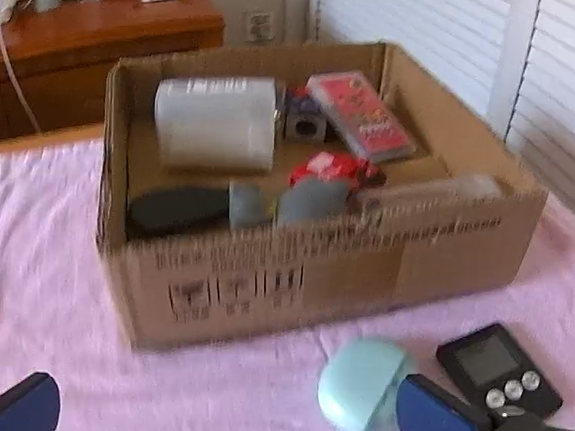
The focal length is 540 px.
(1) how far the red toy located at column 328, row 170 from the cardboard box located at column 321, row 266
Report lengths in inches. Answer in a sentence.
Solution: Between the red toy and the cardboard box, the distance is 3.7 inches.
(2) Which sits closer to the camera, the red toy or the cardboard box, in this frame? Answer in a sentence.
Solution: Between the red toy and the cardboard box, the lens is nearest to the cardboard box.
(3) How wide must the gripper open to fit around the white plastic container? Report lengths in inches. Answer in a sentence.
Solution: The breadth of the white plastic container is about 3.3 inches.
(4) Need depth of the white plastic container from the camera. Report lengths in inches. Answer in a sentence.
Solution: The image puts the white plastic container at a depth of 14.0 inches.
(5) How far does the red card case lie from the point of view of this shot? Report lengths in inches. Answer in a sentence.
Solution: The scene depth at the red card case is 15.4 inches.
